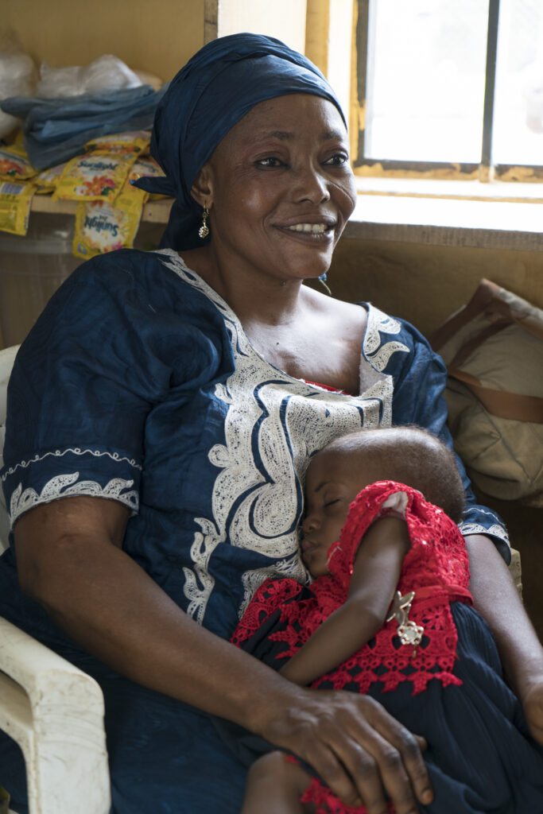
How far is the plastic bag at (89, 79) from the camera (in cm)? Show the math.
Endpoints: (36, 89), (137, 74)
Actual size: about 28.6 cm
Size in pixels = sqrt((137 - 36)^2 + (89 - 74)^2) = 102 px
Focal length: about 840 px
Distance from the camera = focal length * actual size / size in pixels = 840 * 28.6 / 102 = 235.5 cm
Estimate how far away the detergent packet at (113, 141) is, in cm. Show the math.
Endpoints: (84, 145), (149, 145)
Actual size: about 17.7 cm
Size in pixels = 149 - 84 = 65 px
Distance from the camera = focal length * actual size / size in pixels = 840 * 17.7 / 65 = 228.7 cm
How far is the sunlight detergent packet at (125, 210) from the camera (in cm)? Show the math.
Endpoints: (136, 160), (101, 254)
Actual size: about 27.3 cm
Size in pixels = sqrt((136 - 101)^2 + (254 - 160)^2) = 100 px
Distance from the camera = focal length * actual size / size in pixels = 840 * 27.3 / 100 = 229.3 cm
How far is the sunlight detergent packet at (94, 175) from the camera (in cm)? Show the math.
Endpoints: (57, 179), (128, 179)
Actual size: about 19.1 cm
Size in pixels = 128 - 57 = 71 px
Distance from the camera = focal length * actual size / size in pixels = 840 * 19.1 / 71 = 226.0 cm
